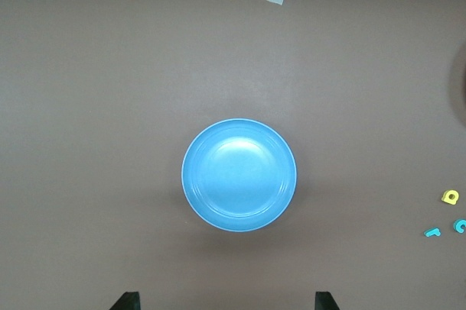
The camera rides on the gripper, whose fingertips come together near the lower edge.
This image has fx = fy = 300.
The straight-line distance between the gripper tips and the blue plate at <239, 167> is 15in.
